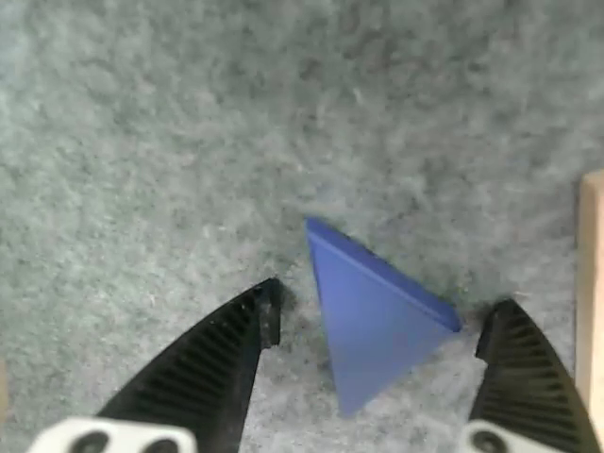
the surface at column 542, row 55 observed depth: 8.6 cm
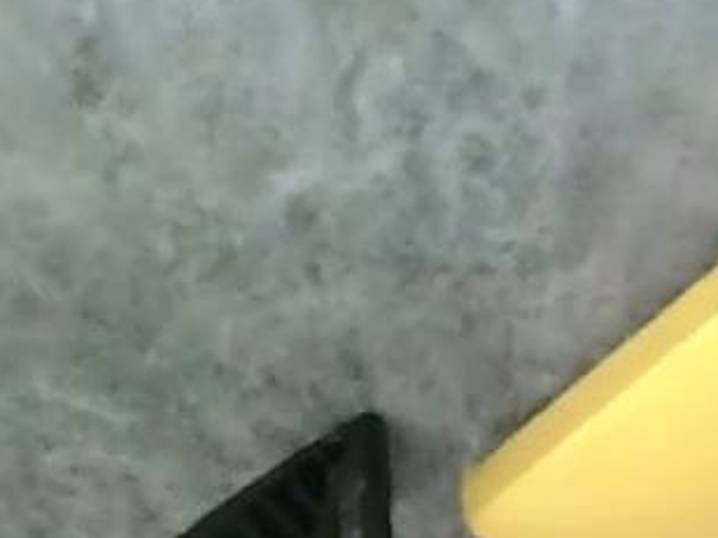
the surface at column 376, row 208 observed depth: 10.6 cm
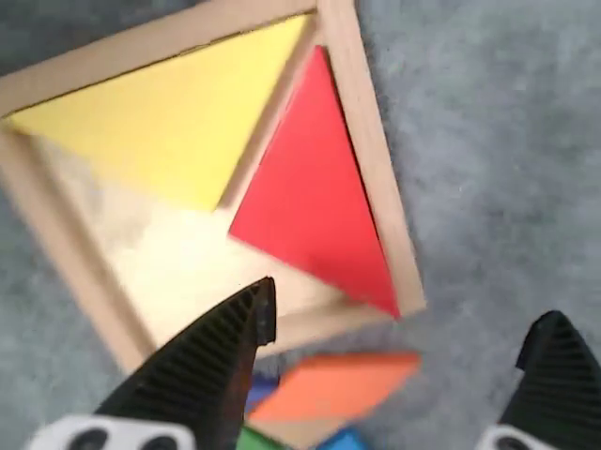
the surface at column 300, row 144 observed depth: 14.3 cm
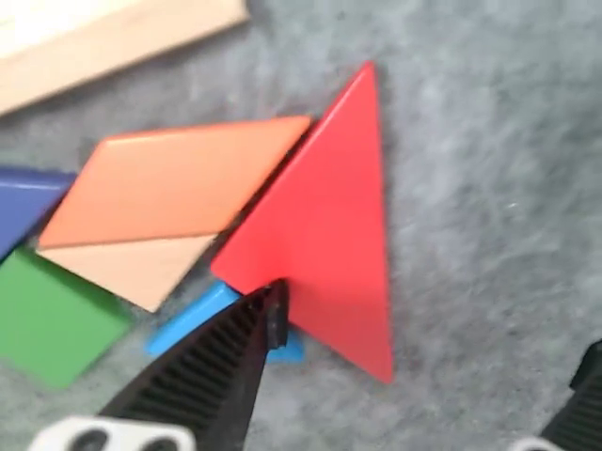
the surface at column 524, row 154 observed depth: 11.0 cm
